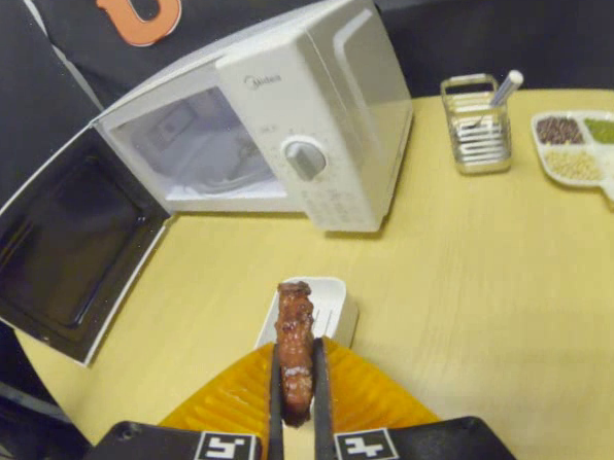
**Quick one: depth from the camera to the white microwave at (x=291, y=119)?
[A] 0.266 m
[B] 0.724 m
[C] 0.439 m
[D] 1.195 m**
A

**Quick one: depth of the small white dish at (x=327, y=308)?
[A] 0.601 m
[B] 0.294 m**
B

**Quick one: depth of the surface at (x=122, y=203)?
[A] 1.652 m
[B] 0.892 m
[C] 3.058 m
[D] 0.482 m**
D

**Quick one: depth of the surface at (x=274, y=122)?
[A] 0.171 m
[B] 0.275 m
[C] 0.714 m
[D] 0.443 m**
B

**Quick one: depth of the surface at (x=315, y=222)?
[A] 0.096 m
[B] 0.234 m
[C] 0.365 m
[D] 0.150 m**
C

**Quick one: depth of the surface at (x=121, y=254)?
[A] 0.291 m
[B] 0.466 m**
B

